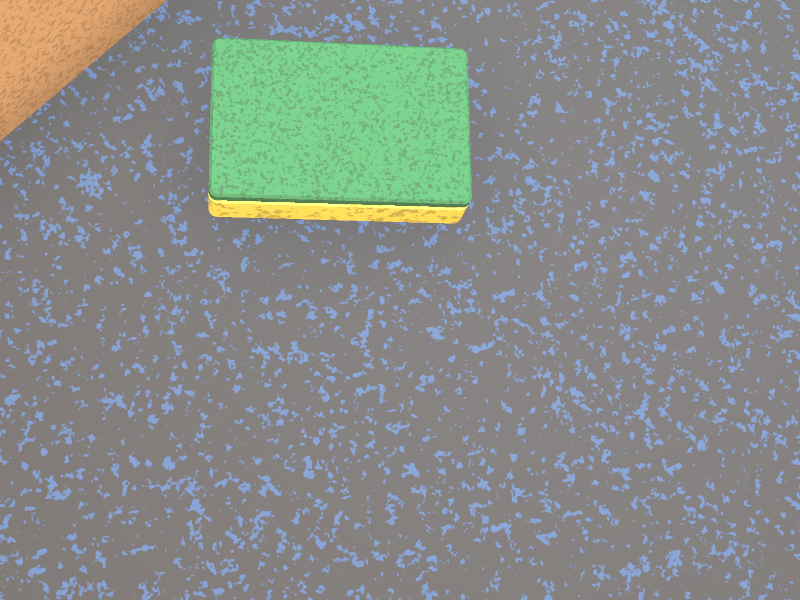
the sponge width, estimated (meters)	0.067
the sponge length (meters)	0.098
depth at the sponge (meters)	0.525
